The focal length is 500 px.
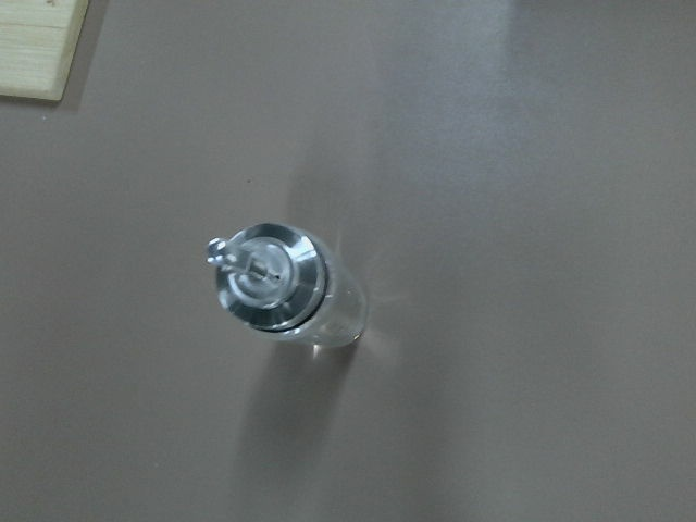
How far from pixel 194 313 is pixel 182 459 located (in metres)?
0.113

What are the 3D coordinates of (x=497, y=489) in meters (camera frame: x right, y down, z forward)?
(0.105, 0.163, 0.356)

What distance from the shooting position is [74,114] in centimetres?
45.7

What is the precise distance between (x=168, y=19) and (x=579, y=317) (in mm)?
435

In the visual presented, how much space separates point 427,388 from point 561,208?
0.558 ft

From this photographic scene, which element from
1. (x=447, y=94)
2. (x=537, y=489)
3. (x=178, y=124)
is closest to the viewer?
(x=537, y=489)

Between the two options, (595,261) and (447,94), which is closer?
(595,261)

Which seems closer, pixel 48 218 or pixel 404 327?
pixel 404 327

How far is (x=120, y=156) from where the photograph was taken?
443 millimetres

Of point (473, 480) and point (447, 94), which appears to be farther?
point (447, 94)

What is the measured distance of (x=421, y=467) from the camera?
365mm

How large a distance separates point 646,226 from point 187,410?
1.236 feet

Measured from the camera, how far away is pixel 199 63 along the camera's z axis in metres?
0.448

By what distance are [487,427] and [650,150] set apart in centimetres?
24.2

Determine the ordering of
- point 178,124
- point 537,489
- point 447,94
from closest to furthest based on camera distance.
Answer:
point 537,489
point 447,94
point 178,124

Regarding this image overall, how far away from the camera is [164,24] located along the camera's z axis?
460 mm

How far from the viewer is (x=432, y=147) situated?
404mm

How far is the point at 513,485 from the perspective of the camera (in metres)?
0.355

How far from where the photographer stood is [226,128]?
433mm

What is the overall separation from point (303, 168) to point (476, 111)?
0.147 metres

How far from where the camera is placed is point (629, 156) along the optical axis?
15.04 inches

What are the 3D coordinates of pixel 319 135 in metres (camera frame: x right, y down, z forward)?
(-0.025, -0.104, 0.420)

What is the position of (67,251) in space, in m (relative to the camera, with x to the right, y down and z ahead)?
(-0.243, -0.007, 0.435)
